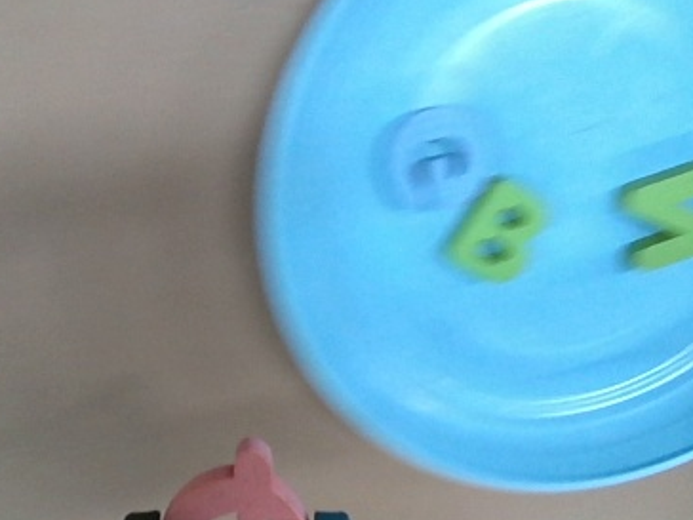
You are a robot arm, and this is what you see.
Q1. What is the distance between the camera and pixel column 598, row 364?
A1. 26.4 cm, roughly.

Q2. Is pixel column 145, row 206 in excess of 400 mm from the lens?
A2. No.

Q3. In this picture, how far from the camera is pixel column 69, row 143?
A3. It's 21.9 cm away.

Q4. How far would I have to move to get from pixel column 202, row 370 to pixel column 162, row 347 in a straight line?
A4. About 1.6 cm, straight-line.

